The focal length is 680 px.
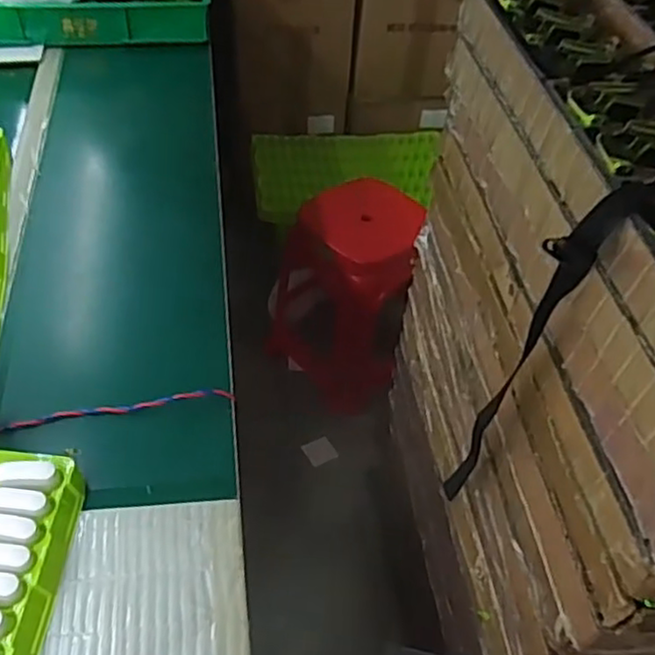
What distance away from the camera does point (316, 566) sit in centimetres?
138.8

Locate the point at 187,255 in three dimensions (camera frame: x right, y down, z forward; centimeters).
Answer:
(-34.5, -16.4, 165.3)

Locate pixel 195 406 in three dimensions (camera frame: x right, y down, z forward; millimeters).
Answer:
(-160, 98, 797)

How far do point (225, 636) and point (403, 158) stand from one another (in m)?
1.766

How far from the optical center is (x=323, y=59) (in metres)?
2.075

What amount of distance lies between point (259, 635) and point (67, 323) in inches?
33.83

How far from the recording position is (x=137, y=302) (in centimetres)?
164.5

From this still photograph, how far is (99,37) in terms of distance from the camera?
4.802 feet

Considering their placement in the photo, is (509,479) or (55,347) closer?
(509,479)

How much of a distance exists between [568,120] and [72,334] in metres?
1.293

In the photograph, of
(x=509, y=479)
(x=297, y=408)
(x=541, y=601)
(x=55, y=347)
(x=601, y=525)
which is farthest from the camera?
(x=297, y=408)

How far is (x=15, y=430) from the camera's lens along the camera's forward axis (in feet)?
2.497

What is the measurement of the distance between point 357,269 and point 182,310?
43.7 centimetres

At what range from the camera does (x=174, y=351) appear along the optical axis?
1653 millimetres

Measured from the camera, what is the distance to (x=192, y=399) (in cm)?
79.8

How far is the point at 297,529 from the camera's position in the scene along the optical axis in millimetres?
1447

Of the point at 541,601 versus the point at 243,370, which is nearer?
the point at 541,601

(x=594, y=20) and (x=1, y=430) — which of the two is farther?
(x=594, y=20)

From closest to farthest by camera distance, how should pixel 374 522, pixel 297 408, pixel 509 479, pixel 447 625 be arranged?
1. pixel 509 479
2. pixel 447 625
3. pixel 374 522
4. pixel 297 408

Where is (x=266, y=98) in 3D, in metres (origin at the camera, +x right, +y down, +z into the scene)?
(-0.188, -0.654, 2.097)

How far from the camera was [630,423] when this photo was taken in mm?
534

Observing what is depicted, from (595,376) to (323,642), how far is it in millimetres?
973

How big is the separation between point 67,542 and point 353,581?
848mm
